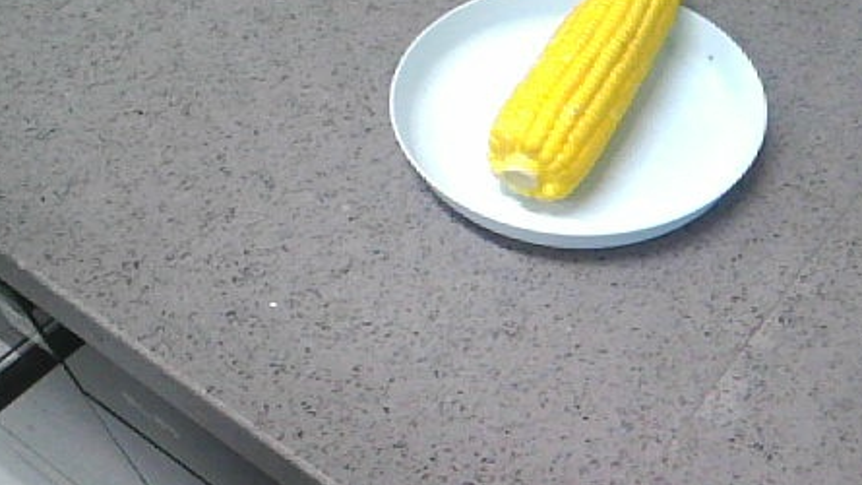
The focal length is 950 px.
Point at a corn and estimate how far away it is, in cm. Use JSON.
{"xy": [587, 66], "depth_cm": 43.7}
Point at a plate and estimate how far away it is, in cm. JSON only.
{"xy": [454, 97], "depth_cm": 49.0}
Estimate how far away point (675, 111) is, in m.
0.492
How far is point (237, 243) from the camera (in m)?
0.437
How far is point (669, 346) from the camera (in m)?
0.410
